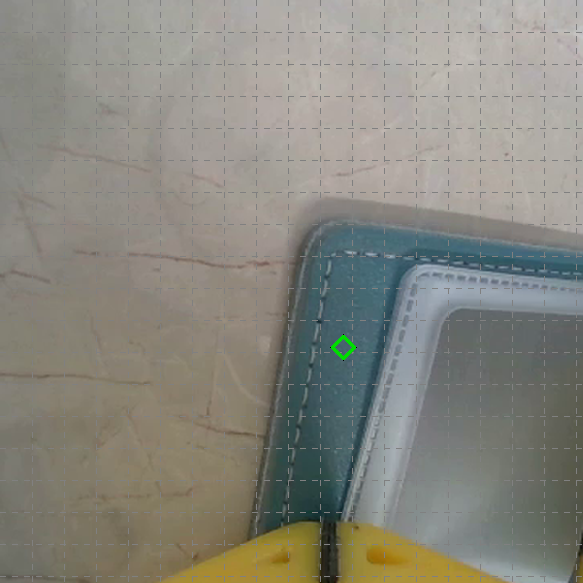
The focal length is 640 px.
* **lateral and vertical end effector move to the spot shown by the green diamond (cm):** 0.2 right; 3.2 up
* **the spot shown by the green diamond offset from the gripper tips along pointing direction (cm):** 0.6
